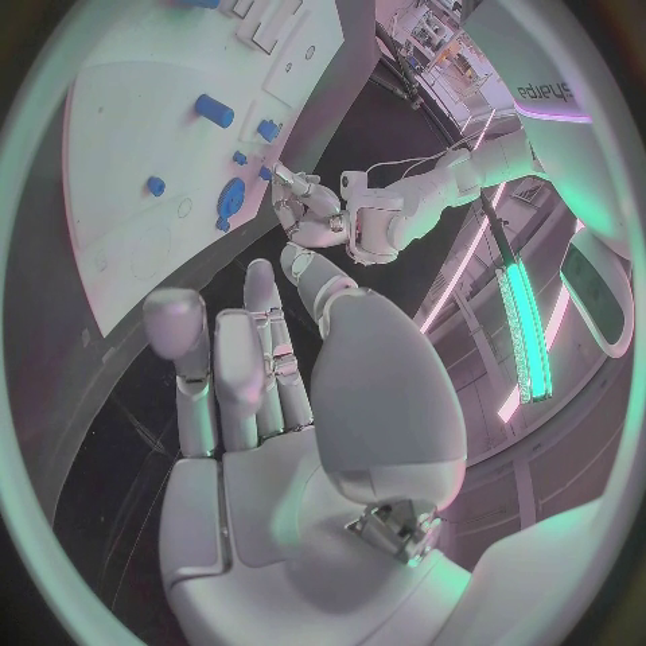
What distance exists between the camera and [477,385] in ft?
6.412

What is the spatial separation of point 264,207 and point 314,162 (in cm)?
30.7

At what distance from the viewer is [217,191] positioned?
22.5 centimetres

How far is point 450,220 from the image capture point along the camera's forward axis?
108.1cm

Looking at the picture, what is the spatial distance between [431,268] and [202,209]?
4.670 ft

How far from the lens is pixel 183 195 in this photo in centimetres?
16.4

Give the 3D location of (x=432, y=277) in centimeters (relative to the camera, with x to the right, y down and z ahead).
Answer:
(86.8, -26.9, 118.8)

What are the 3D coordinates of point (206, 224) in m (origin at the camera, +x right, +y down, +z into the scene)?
(-0.181, -0.129, 0.247)

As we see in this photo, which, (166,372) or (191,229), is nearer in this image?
(191,229)

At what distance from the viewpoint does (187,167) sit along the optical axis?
0.441ft

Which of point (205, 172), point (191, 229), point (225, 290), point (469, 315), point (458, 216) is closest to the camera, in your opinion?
point (205, 172)

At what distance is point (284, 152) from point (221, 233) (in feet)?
0.685

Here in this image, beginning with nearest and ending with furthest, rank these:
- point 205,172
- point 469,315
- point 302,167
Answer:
point 205,172 < point 302,167 < point 469,315

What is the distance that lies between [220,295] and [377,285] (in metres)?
0.972

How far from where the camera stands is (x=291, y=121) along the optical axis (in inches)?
10.58

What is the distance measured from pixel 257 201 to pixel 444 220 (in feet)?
4.408

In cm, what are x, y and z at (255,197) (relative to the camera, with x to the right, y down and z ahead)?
(-14.0, -22.7, 35.8)

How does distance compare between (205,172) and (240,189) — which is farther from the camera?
(240,189)

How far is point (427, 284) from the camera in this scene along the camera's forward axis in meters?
1.208

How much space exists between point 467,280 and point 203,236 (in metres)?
3.248

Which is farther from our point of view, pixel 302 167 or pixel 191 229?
pixel 302 167

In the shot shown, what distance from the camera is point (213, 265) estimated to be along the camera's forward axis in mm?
363

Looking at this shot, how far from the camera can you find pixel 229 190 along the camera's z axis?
23.6cm
